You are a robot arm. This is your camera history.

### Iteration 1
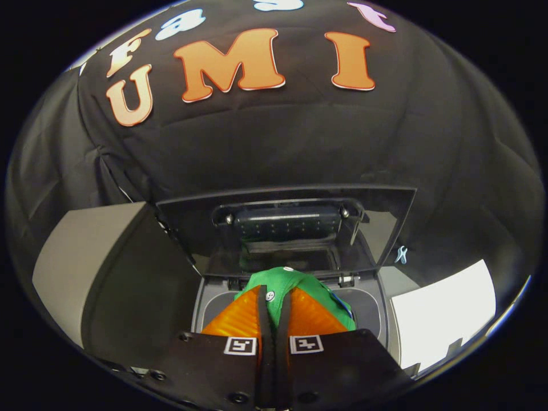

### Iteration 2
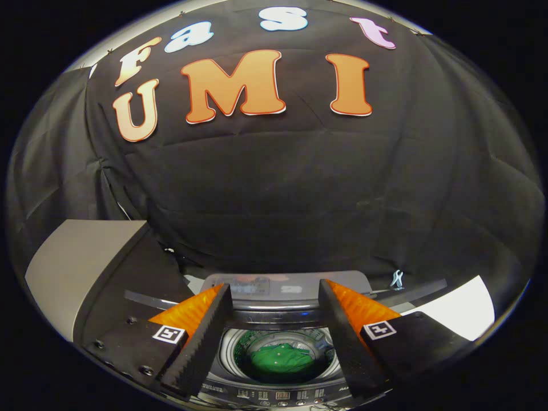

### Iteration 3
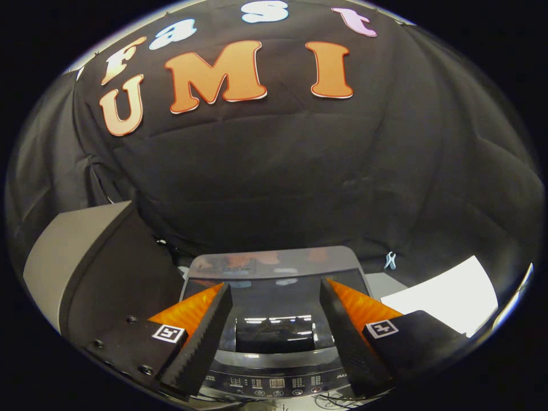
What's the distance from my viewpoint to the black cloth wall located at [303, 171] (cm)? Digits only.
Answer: 76.6
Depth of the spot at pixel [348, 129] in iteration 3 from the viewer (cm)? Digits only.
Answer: 64.1
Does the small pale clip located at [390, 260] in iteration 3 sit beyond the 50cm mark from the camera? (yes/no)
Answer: yes
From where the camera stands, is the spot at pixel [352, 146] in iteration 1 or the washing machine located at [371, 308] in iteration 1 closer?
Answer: washing machine located at [371, 308] in iteration 1
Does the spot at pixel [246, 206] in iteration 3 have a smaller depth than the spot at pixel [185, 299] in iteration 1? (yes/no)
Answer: no
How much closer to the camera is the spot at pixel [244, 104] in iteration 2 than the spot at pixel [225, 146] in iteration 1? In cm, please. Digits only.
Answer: 12.8
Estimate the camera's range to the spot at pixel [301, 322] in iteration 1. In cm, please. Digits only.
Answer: 8.1
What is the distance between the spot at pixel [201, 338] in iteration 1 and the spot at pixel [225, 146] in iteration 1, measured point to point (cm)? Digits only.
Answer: 75.9
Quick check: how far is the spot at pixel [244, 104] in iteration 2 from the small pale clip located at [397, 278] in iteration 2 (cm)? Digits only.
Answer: 142.6
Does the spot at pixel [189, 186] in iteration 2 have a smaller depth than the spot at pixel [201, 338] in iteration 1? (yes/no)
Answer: no
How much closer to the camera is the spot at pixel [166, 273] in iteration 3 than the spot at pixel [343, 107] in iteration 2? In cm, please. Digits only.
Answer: 23.7
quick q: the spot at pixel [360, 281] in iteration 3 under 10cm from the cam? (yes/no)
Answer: no
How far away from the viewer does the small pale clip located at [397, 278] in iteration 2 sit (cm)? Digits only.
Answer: 97.6
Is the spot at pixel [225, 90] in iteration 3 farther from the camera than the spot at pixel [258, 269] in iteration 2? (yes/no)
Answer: no
